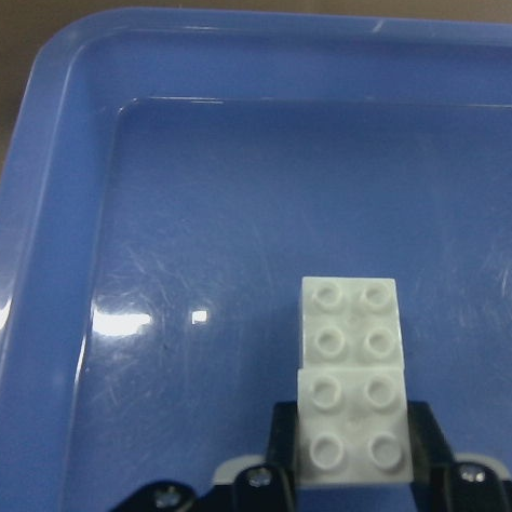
> The white block is how far from the camera? Use inches.
5.9
> What gripper opening do I need for the white block? Use inches.
1.3
> longest dimension the white block
Use inches.
2.5
> What's the straight distance from the white block at (350, 382) over to the tray at (183, 265)? Use inches.
3.1
